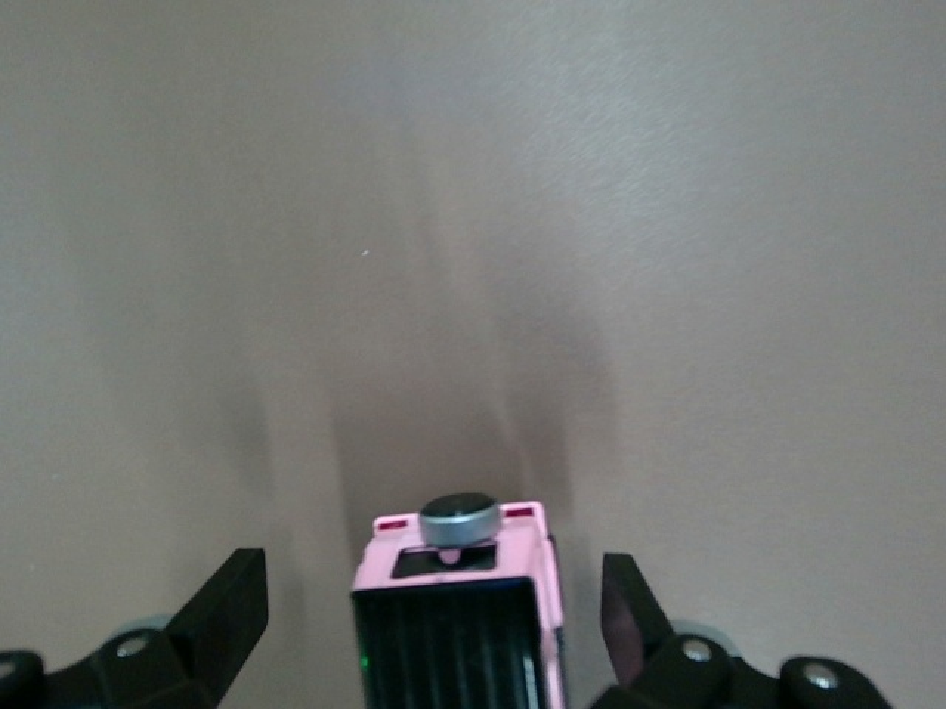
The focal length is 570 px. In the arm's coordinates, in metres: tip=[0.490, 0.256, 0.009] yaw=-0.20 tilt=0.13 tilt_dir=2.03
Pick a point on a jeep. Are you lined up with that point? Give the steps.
Jeep: pixel (460, 622)
Where the gripper would land: (438, 564)
Offset right in the image: about 0.010 m
Offset up in the image: about 0.002 m
Image right, in the arm's axes = (cos(yaw), sin(yaw)) = (cos(-0.20), sin(-0.20)) = (0.980, -0.199)
Image up, in the arm's axes = (-sin(yaw), cos(yaw)) = (0.199, 0.980)
Move = offset right * image right + offset up * image up = 0.010 * (0.980, -0.199) + 0.002 * (0.199, 0.980) = (0.010, 0.000) m
Target = tip + move = (0.490, 0.256) + (0.010, 0.000) = (0.500, 0.256) m
Length of the move = sqrt(0.010^2 + 0.000^2) = 0.010 m
Lined up (within 0.02 m)? 0.010 < 0.02, so yes
